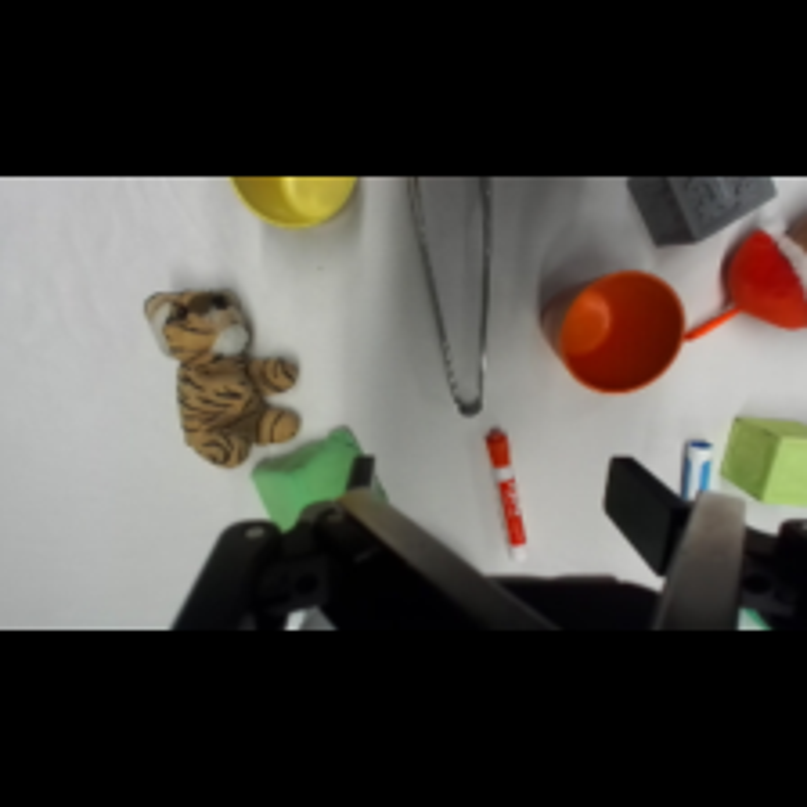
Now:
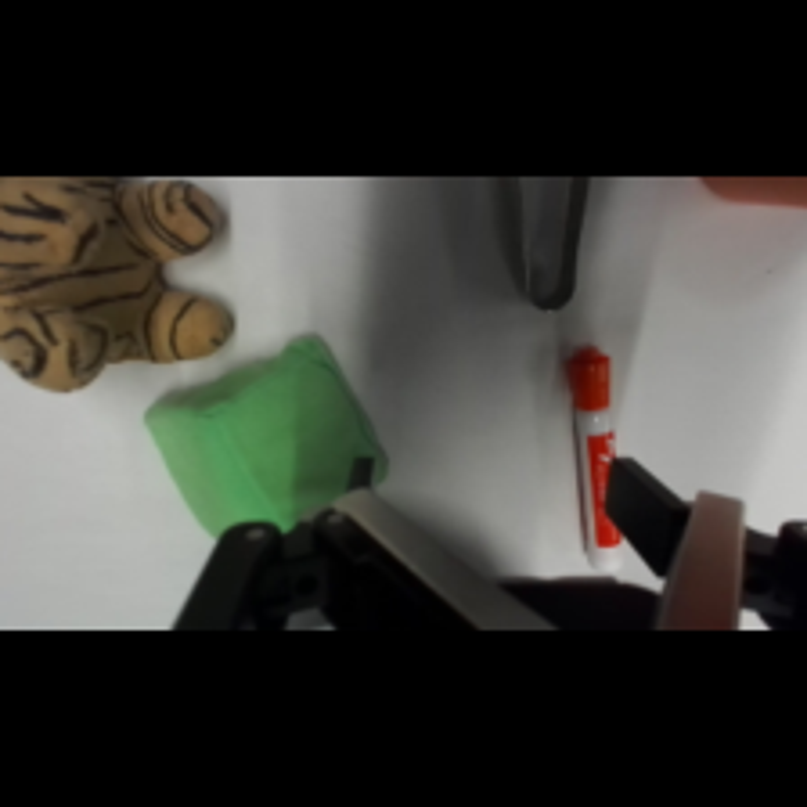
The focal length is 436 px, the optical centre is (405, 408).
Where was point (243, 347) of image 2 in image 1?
[305, 434]
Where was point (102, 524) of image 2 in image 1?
hidden
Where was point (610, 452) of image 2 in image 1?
[512, 490]
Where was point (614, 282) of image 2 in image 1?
[506, 397]
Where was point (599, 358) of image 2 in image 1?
[501, 438]
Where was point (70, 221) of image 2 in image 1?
[242, 398]
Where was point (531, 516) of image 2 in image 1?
[472, 527]
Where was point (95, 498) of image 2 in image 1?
[216, 519]
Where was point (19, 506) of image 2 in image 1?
[172, 524]
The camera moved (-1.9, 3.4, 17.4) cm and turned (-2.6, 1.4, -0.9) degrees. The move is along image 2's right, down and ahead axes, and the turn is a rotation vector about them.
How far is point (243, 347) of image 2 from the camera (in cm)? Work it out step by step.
Same point in image 1: (305, 434)
Lens distortion: small
Corrected for the turn = (305, 434) rotated by (2.6, -1.4, 0.9) degrees = (294, 413)
Disparity in y = 413 - 347 = 66 px
Pixels from centre = 413 - 408 = 5 px
Depth = (focal length × move down - pixels from centre × move ahead) / disparity = (436 × 3.4 - 5 × 17.4) / 66 = (1482.4 - 87) / 66 = 1395.4 / 66 = 21.1 cm
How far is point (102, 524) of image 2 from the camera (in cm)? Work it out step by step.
Same point in image 1: hidden, so can't triangulate
Depth by eye ≈ 24.7 cm
